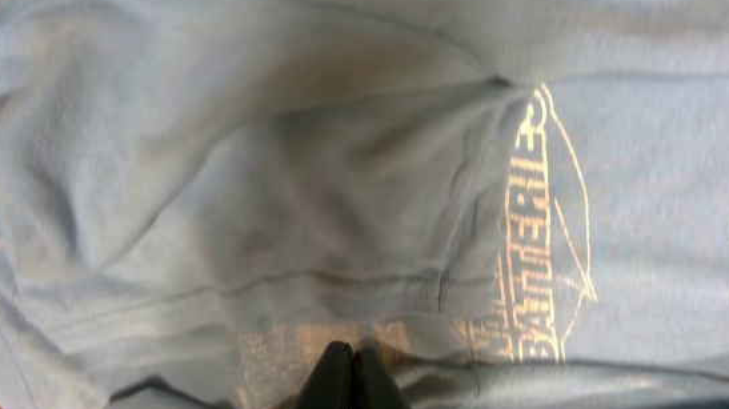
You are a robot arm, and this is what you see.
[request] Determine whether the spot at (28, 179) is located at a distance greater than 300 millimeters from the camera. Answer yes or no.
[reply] no
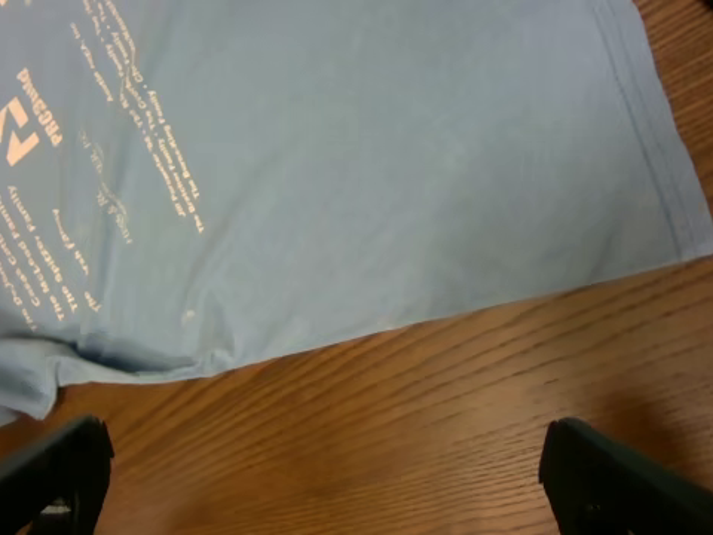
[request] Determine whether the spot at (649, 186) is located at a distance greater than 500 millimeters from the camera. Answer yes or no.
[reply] no
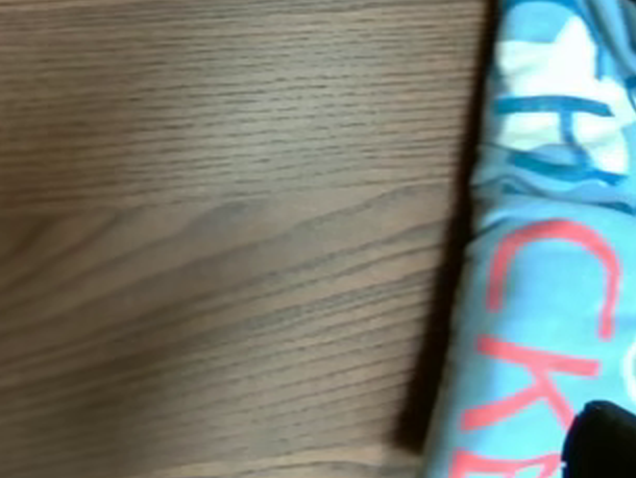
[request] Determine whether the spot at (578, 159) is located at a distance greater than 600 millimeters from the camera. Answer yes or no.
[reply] no
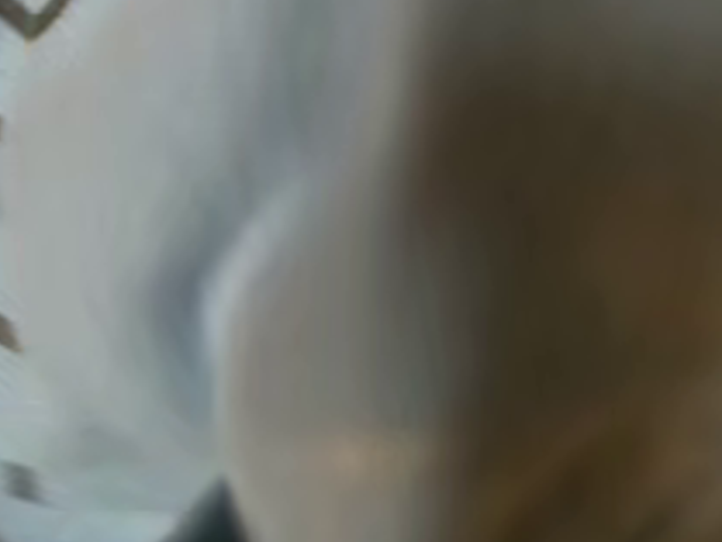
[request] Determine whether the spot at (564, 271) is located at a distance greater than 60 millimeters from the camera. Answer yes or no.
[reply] yes
